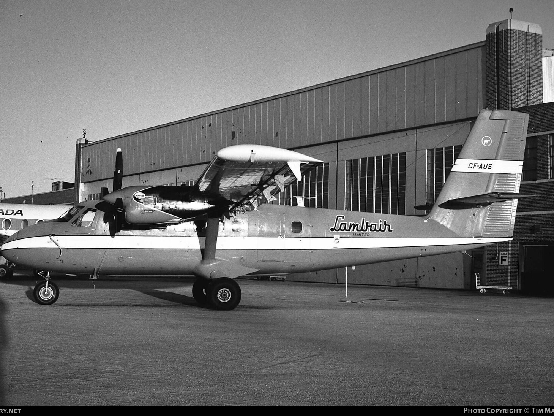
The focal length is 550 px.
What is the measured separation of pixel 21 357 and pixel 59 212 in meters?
24.7

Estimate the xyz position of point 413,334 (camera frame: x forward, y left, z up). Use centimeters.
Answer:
(1044, -259, -240)

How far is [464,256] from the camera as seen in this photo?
31.6 meters

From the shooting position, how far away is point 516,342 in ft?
32.1

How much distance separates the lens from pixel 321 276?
124ft

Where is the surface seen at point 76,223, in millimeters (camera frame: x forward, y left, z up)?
(15292, 5631, -442)

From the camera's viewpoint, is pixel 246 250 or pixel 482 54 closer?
pixel 246 250

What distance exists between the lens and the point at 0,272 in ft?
85.3

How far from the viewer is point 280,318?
1269 cm

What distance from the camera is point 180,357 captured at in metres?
7.67

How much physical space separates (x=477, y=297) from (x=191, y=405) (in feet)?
68.3

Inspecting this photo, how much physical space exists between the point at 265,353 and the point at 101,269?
8617 mm

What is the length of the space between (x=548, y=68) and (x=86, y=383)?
31.5 meters

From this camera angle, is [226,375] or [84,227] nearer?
[226,375]

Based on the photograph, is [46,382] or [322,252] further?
[322,252]

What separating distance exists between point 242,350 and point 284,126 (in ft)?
105

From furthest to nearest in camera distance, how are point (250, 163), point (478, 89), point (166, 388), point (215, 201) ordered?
point (478, 89)
point (215, 201)
point (250, 163)
point (166, 388)

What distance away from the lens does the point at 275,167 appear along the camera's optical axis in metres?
13.1

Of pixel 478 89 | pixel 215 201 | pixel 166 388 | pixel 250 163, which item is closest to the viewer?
pixel 166 388

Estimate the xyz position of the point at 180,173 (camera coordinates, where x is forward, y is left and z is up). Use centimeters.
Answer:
(4639, 818, 295)

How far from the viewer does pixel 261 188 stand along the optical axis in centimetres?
1438

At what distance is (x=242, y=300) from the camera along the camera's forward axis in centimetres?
1813

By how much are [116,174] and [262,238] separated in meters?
6.22
